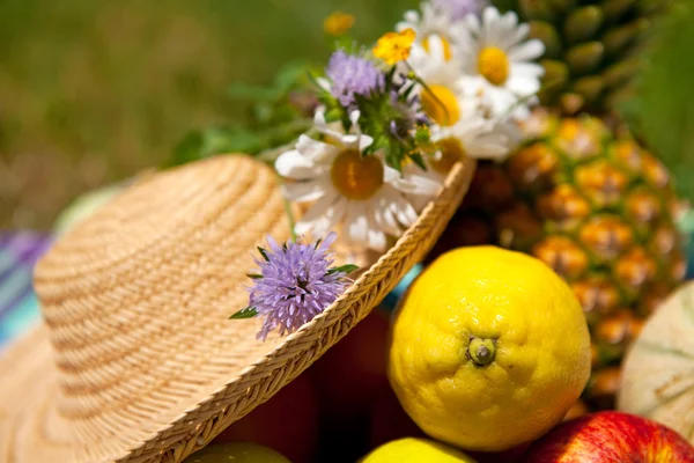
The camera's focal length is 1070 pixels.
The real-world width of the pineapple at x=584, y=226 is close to 11.0 centimeters.
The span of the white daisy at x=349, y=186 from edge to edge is 5.4 centimeters.
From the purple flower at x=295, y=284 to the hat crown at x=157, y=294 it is 8.1 centimeters.
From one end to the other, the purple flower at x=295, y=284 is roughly 4.5 centimeters.
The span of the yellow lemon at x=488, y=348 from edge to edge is 7.0 centimeters.
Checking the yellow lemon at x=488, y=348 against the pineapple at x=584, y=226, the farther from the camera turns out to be the pineapple.
